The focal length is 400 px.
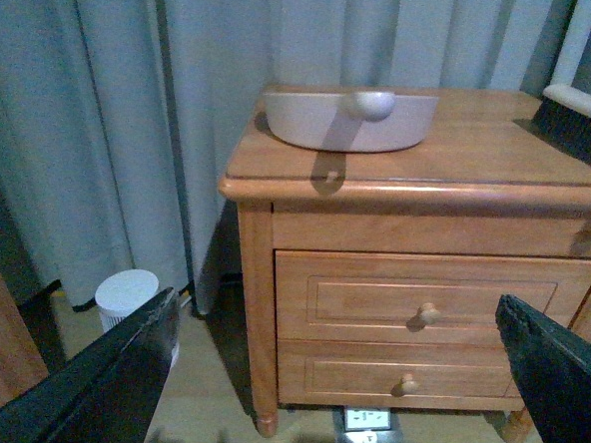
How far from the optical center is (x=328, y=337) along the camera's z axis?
526mm

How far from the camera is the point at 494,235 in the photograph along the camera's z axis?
429 millimetres

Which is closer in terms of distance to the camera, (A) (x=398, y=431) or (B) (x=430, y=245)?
(B) (x=430, y=245)

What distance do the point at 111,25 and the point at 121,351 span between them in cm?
66.1

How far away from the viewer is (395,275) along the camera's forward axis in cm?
46.5

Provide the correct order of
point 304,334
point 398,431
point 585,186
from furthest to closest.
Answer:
point 398,431 → point 304,334 → point 585,186

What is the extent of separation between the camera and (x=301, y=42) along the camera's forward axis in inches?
26.77

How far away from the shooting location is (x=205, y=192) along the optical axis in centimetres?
74.9

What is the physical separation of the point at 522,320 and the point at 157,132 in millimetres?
713

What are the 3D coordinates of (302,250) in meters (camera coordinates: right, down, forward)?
(0.009, 0.034, 0.458)

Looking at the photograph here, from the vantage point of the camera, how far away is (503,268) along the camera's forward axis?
45.4 cm

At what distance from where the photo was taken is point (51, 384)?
0.233 ft

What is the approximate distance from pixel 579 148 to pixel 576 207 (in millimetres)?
119

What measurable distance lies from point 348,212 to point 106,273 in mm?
653

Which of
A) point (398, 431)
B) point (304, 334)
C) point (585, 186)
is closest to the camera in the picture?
point (585, 186)

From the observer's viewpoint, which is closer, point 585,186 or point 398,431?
point 585,186

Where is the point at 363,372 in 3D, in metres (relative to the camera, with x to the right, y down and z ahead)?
(0.097, 0.215, 0.564)

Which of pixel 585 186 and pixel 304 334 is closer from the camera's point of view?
pixel 585 186

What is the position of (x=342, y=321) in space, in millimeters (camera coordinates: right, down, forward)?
(61, 128, 508)

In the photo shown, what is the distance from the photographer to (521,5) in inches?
25.74

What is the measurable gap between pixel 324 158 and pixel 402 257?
0.471ft

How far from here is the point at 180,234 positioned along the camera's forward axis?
2.716 ft

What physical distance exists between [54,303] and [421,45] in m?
0.93
